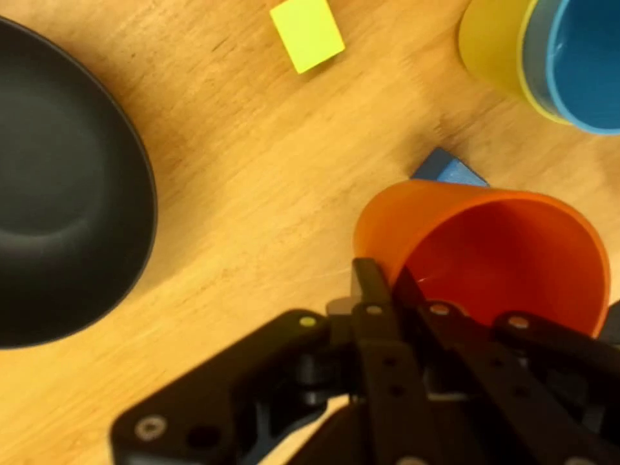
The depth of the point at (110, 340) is 33.4 cm.
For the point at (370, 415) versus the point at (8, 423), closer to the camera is the point at (370, 415).
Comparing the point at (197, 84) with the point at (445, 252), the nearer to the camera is the point at (445, 252).
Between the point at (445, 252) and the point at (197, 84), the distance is 16.6 cm.
